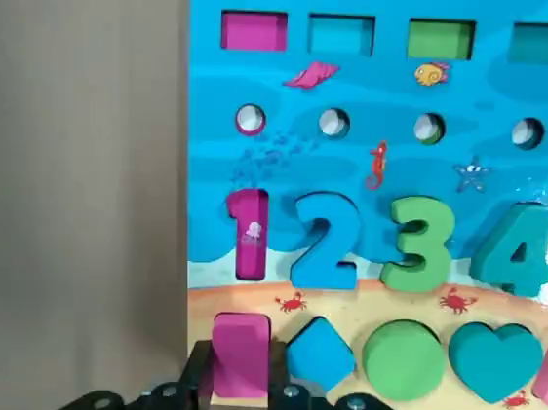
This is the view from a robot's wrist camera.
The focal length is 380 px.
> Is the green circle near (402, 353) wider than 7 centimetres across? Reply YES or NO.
NO.
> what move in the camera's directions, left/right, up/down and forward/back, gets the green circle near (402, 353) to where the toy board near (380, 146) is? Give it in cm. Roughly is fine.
Left by 1 centimetre, up by 9 centimetres, back by 1 centimetre.
